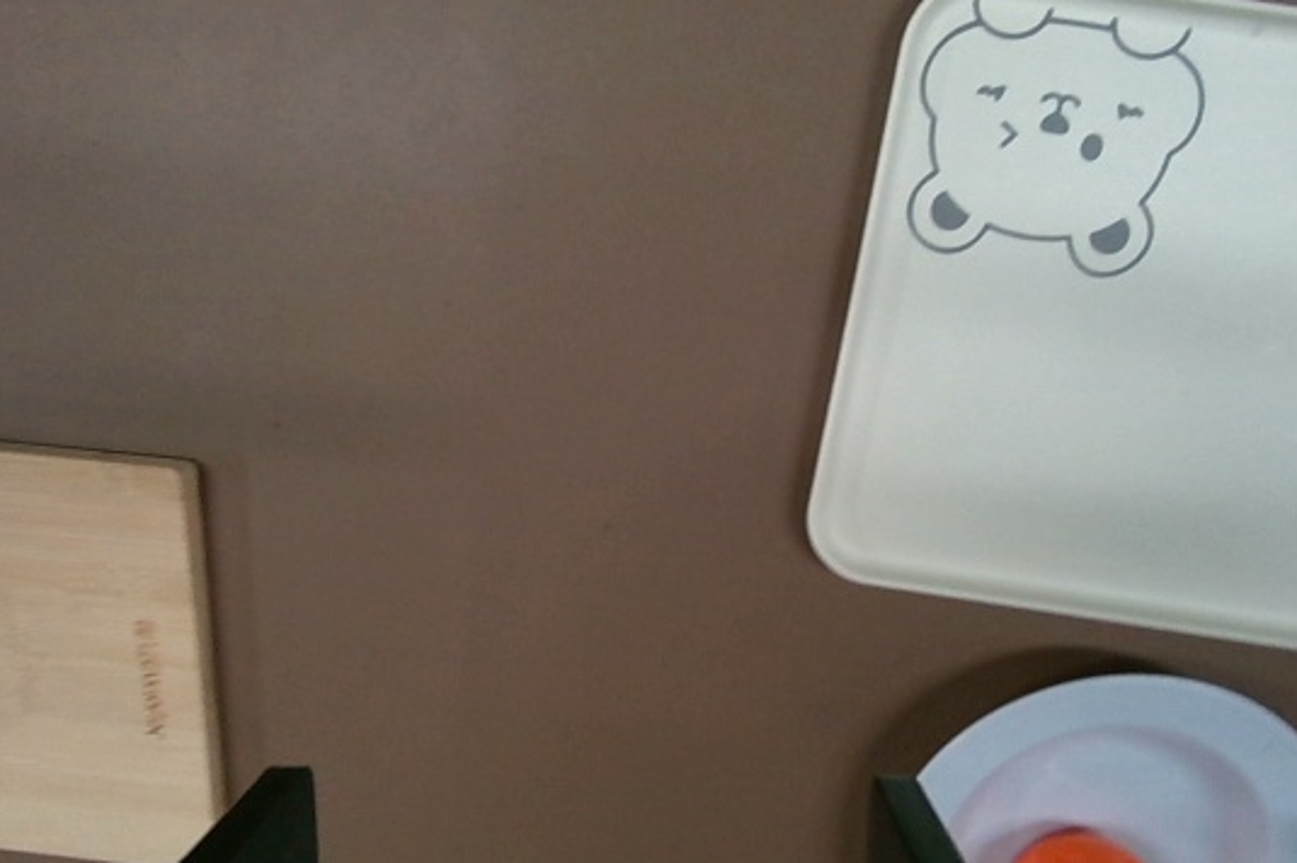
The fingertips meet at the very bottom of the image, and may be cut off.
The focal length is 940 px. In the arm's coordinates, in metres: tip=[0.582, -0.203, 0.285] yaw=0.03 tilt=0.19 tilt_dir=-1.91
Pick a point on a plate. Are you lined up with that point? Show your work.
Plate: pixel (1240, 767)
Spot straight below the gripper: (671, 442)
Error right in the picture ≈ 0.276 m
Error up in the picture ≈ -0.161 m
Picture right, in the arm's axes = (cos(yaw), sin(yaw)) = (cos(0.03), sin(0.03)) = (1.000, 0.030)
Picture up, in the arm's axes = (-sin(yaw), cos(yaw)) = (-0.030, 1.000)
Move = error right × picture right + error up × picture up = 0.276 × (1.000, 0.030) + (-0.161) × (-0.030, 1.000) = (0.281, -0.153) m
Target = tip + move = (0.582, -0.203) + (0.281, -0.153) = (0.863, -0.356) m
Distance to move = √(0.281² + (-0.153)²) = 0.320 m
Lined up (within 0.02 m)? 0.320 ≥ 0.02, so no
